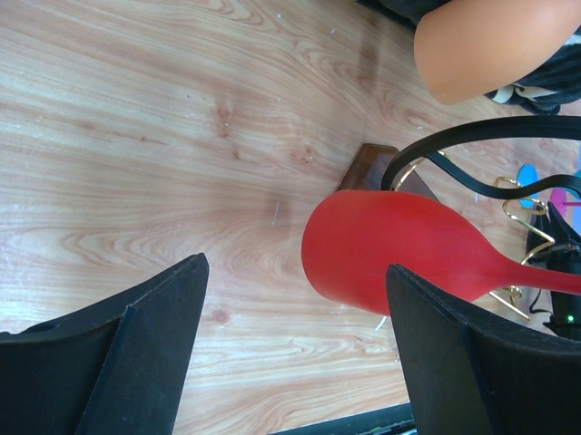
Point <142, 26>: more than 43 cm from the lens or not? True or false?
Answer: False
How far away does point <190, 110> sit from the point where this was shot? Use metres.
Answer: Looks like 0.286 m.
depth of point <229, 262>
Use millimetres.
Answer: Roughly 312 mm.
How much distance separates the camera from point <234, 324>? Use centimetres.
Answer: It's roughly 31.7 cm from the lens.
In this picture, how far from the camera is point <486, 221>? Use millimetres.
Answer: 545 mm.
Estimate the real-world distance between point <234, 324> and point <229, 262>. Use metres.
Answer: approx 0.057 m
